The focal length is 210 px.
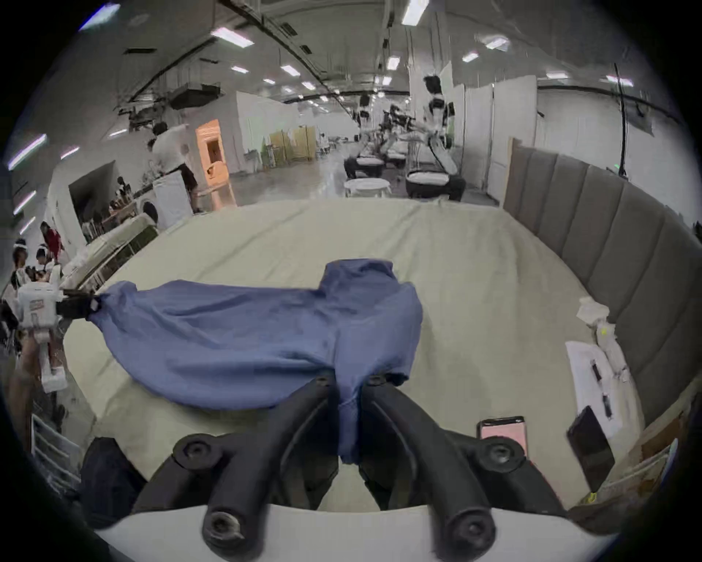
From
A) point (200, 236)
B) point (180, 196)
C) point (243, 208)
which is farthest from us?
point (180, 196)

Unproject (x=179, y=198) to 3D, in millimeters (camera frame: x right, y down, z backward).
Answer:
(-2343, -1137, -2048)

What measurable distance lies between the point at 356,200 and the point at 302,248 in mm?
488

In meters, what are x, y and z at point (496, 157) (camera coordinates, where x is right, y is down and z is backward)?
(2.024, -1.717, -2.081)

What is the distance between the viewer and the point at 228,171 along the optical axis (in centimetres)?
574.9

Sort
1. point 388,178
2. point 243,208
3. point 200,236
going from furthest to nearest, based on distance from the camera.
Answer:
point 388,178, point 243,208, point 200,236

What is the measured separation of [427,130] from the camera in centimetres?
169.3

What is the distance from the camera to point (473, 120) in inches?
92.51

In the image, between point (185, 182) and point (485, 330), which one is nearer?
point (485, 330)

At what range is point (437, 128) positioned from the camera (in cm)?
166.4

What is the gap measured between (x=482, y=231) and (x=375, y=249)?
417mm

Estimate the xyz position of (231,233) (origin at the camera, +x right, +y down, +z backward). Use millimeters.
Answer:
(-479, -192, -728)

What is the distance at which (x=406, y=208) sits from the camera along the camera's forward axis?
0.81 meters

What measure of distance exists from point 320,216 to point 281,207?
0.904 ft

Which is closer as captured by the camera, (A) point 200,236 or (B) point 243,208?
(A) point 200,236

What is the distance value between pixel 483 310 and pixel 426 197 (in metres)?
2.16

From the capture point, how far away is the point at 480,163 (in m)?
2.53

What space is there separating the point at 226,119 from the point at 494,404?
26.671 feet

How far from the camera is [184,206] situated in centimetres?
217.2

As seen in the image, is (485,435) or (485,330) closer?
(485,435)

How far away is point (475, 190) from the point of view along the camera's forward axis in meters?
2.68

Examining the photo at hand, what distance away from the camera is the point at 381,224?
2.228 feet

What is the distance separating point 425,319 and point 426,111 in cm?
249.9
